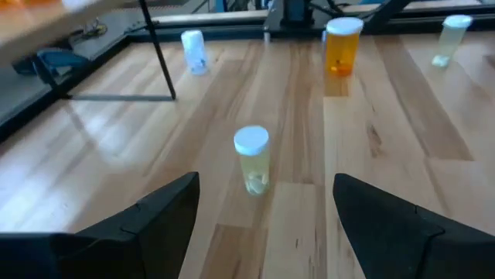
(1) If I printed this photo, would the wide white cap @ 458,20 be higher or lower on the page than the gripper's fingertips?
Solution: higher
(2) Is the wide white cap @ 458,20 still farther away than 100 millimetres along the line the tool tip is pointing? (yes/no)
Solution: yes
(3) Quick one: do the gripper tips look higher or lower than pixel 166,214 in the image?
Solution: higher
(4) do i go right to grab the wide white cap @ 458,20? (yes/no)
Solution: yes
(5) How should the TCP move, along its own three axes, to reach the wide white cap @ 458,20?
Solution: right: 250 millimetres, up: 92 millimetres and forward: 248 millimetres
